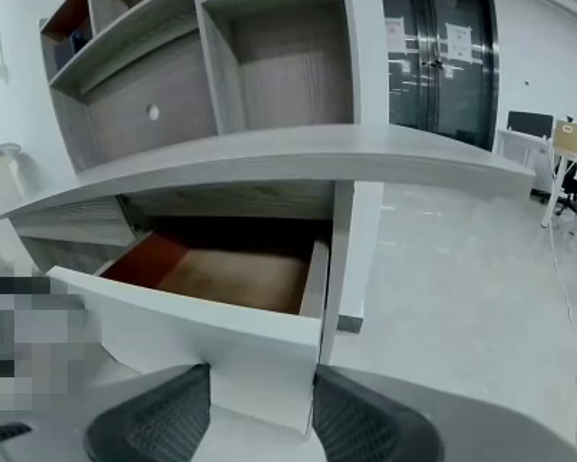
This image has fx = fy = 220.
From where the picture was taken, pixel <198, 436> is about 75 mm away.
The distance between the lens and pixel <449, 322> is 762 mm.
How much farther pixel <451, 200> is than pixel <141, 177> from the camera: 1808 mm.
